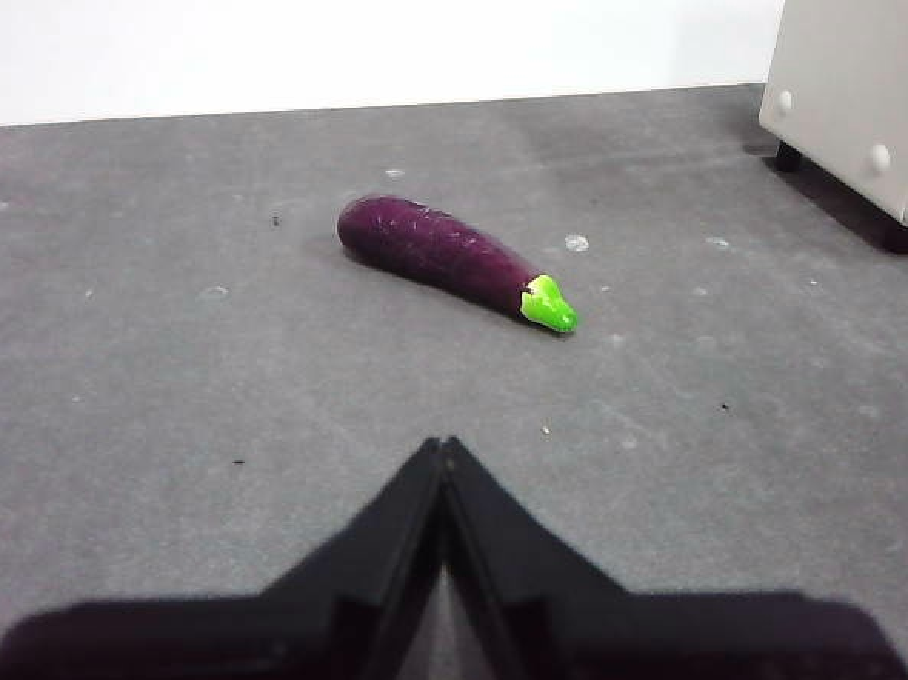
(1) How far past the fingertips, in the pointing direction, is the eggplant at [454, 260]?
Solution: Approximately 0.269 m.
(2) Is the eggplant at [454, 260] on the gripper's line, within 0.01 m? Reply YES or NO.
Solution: NO
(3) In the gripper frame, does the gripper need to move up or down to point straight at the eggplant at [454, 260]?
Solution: Down.
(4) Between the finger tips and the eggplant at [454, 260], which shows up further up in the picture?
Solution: The eggplant at [454, 260].
